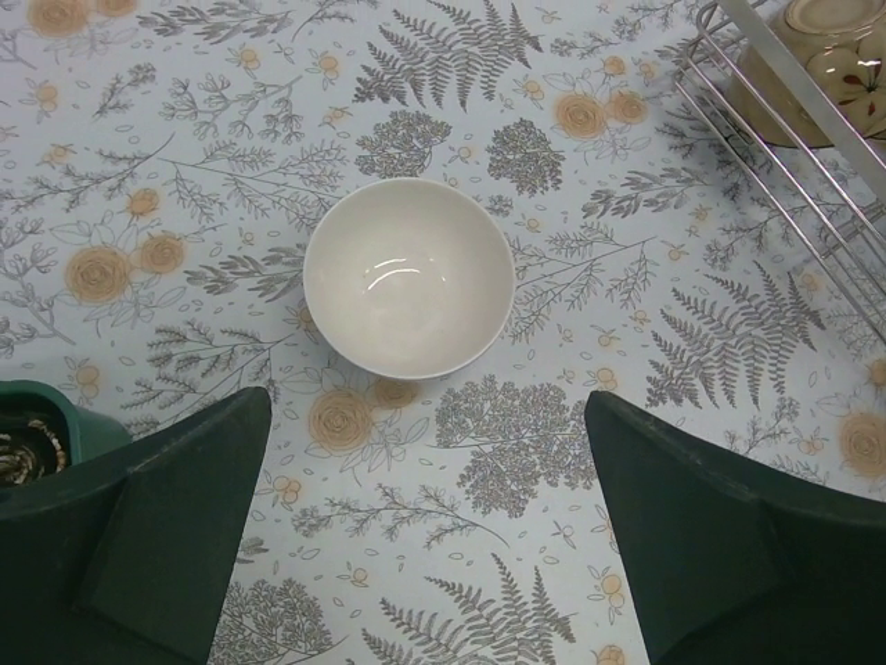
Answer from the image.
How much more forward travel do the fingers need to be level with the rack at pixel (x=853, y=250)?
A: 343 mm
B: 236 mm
B: 236 mm
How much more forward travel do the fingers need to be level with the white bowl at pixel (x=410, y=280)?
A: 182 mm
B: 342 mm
A: 182 mm
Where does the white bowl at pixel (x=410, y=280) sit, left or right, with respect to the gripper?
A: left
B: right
A: left
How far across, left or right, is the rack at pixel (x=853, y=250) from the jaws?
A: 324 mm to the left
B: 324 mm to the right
B: 324 mm to the right
